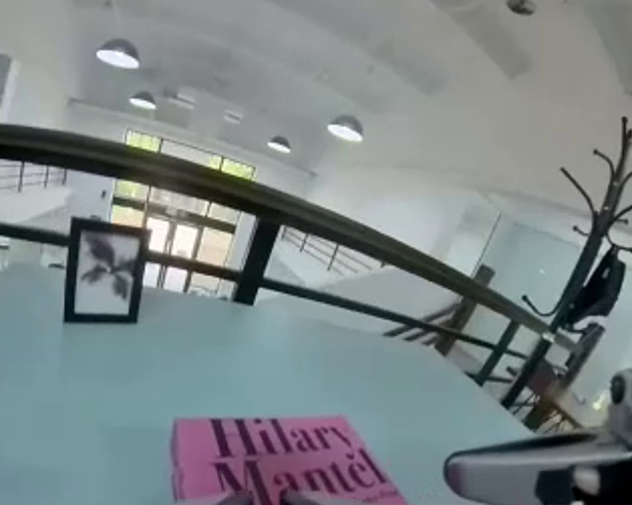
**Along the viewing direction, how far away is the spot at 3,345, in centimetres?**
22.4 centimetres

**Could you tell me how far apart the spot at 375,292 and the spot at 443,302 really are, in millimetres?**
1093 millimetres

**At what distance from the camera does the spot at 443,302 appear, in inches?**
135.5 inches

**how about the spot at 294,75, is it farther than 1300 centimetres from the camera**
no

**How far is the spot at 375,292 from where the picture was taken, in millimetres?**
2877 millimetres

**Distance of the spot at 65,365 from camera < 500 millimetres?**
yes

